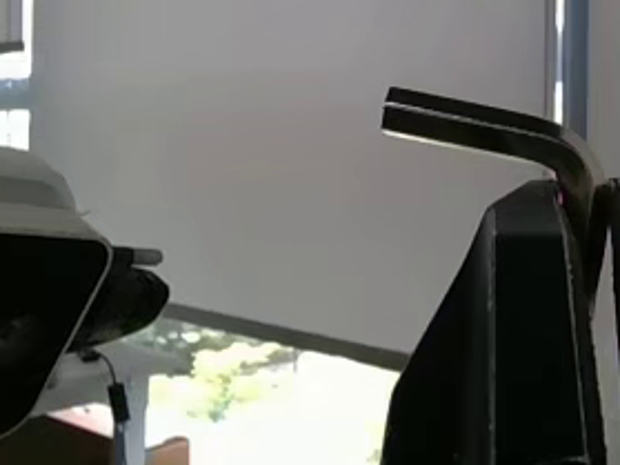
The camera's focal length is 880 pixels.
lens-to-loose hex key located at (485, 123) distance:
95 millimeters
the spot at (563, 34) vs the spot at (70, 270) depth delta:
579 millimeters
camera distance difference the spot at (445, 21) vs the spot at (567, 210):
735 millimeters
